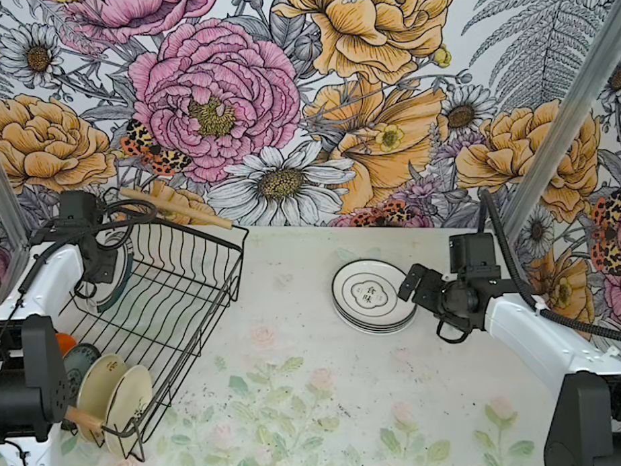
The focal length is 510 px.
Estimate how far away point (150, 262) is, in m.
1.144
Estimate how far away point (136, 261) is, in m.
1.146
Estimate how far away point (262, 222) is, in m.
1.269
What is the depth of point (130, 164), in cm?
113.1
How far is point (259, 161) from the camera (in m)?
1.123
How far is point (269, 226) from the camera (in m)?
1.276
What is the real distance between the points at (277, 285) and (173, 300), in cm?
23.6
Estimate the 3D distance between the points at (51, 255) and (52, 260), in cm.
1.0
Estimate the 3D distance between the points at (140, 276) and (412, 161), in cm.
65.3
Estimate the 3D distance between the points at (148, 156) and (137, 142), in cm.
3.9
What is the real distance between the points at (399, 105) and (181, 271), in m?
0.567
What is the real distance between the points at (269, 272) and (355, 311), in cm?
21.9
